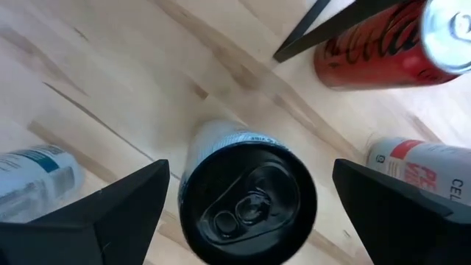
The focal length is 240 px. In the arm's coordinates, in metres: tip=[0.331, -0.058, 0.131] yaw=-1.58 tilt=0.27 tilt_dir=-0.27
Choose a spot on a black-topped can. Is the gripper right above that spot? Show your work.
Black-topped can: pixel (247, 199)
Going straight down, the gripper lands at: (257, 171)
Error right in the picture ≈ -0.007 m
Error up in the picture ≈ -0.006 m
Picture right, in the arm's axes = (cos(yaw), sin(yaw)) = (cos(-1.58), sin(-1.58)) = (-0.009, -1.000)
Picture up, in the arm's axes = (-sin(yaw), cos(yaw)) = (1.000, -0.009)
Move = error right · picture right + error up · picture up = -0.007 · (-0.009, -1.000) + (-0.006) · (1.000, -0.009) = (-0.006, 0.007) m
New position = tip + move = (0.331, -0.058) + (-0.006, 0.007) = (0.325, -0.051) m
Length of the move = √((-0.006)² + 0.007²) = 0.009 m
Lined up (within 0.02 m)? 0.009 < 0.02, so yes
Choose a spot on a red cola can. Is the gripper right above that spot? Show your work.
Red cola can: pixel (405, 48)
Going straight down, the gripper lands at: (257, 171)
Error right in the picture ≈ 0.092 m
Error up in the picture ≈ 0.064 m
Picture right, in the arm's axes = (cos(yaw), sin(yaw)) = (cos(-1.58), sin(-1.58)) = (-0.009, -1.000)
Picture up, in the arm's axes = (-sin(yaw), cos(yaw)) = (1.000, -0.009)
Move = error right · picture right + error up · picture up = 0.092 · (-0.009, -1.000) + 0.064 · (1.000, -0.009) = (0.063, -0.093) m
New position = tip + move = (0.331, -0.058) + (0.063, -0.093) = (0.394, -0.151) m
Length of the move = √(0.063² + (-0.093)²) = 0.112 m
Lined up (within 0.02 m)? 0.112 ≥ 0.02, so no
